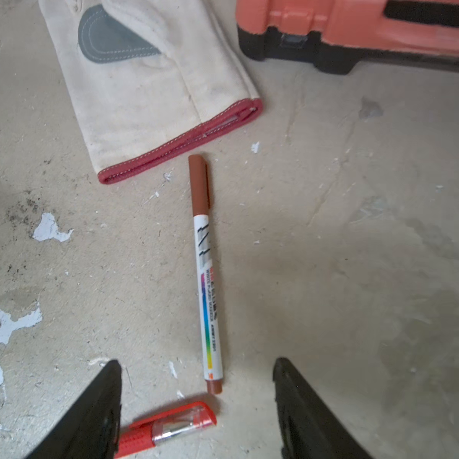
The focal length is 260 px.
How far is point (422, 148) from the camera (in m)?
0.17
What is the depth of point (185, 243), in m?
0.18
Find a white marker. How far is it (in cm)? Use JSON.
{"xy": [207, 286], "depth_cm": 16.0}
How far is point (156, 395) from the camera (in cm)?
15.7
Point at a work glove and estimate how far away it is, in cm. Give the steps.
Location: (147, 100)
Edge pixels: (68, 94), (226, 40)
Size in the image = √((226 - 68)² + (94 - 40)²) = 167 px
Real size ≈ 13.0 cm
Depth = focal length × real size / size in the image = 260 × 13.0 / 167 = 20.2 cm
